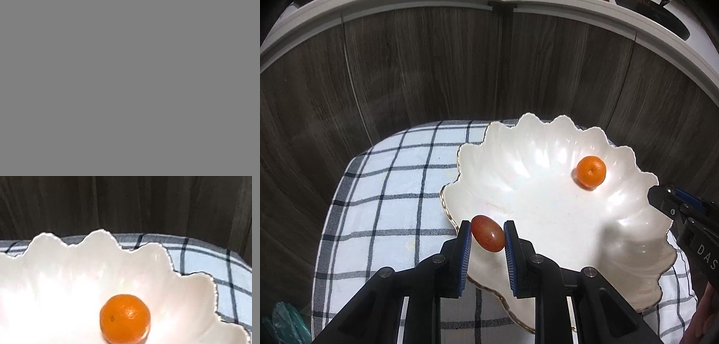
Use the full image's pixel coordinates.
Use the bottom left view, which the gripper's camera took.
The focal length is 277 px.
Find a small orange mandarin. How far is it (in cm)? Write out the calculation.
Position in the image: (124, 319)
Endpoints: (99, 322), (150, 322)
Apparent size = 150 − 99 = 51 px
Physical size ≈ 4.4 cm
Distance from the camera = focal length × physical size / apparent size = 277 × 4.4 / 51 = 23.9 cm
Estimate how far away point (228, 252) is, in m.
0.365
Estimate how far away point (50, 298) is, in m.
0.278
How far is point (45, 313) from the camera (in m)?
0.276
